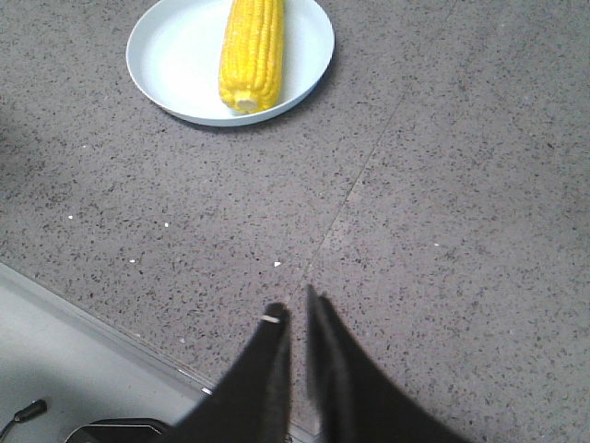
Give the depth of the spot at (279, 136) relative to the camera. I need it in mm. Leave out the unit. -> 376
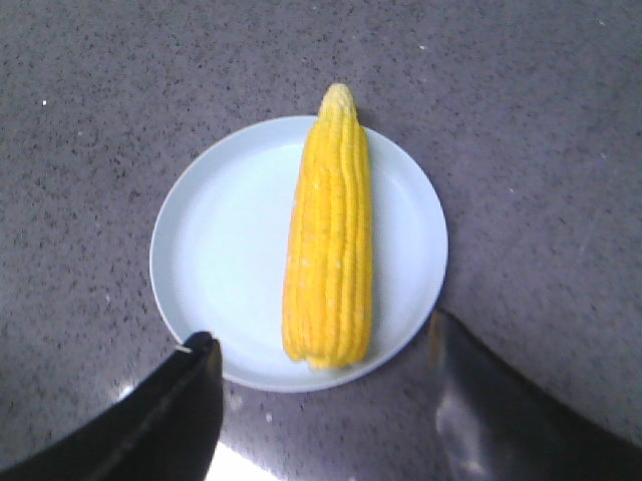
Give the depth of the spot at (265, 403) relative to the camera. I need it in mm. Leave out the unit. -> 293
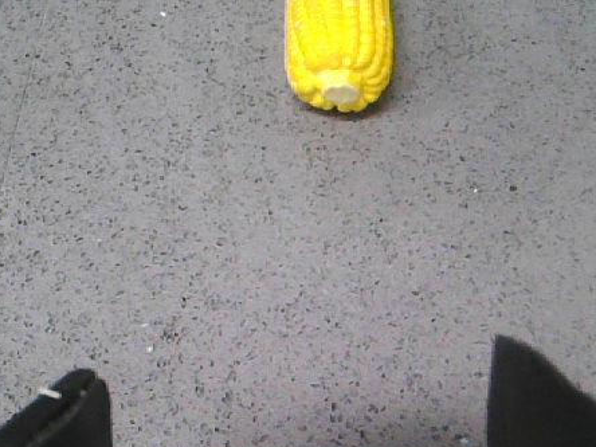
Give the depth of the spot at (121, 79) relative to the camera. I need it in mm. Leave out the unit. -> 338
